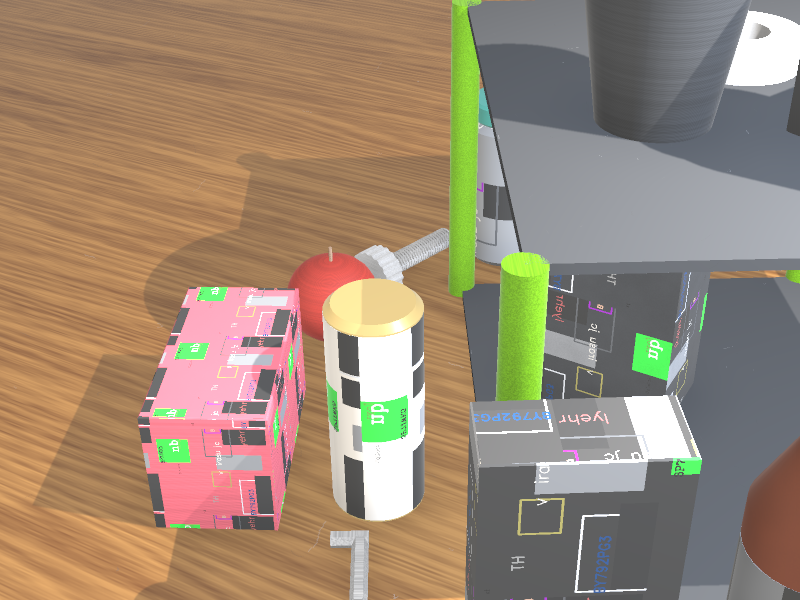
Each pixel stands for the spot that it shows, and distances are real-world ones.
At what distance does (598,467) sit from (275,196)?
616 mm

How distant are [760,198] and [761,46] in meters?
0.142

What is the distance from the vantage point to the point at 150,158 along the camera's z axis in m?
1.051

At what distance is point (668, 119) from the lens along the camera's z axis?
0.536 m

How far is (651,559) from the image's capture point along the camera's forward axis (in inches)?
17.30

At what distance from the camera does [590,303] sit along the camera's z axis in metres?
0.672

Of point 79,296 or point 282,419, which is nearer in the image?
point 282,419

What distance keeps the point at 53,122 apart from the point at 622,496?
0.858m

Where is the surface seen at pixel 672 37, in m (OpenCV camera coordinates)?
(0.122, -0.118, 0.509)

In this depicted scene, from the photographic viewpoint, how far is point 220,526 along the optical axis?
2.090 ft

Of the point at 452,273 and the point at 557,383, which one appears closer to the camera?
the point at 557,383

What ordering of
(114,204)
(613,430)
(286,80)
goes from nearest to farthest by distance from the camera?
(613,430), (114,204), (286,80)

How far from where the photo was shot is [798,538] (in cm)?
43.8

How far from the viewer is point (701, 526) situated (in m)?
0.628

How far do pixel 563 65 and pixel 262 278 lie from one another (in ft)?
1.070

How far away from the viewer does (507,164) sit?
0.528 meters

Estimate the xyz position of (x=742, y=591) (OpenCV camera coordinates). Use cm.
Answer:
(14.3, 12.2, 47.3)

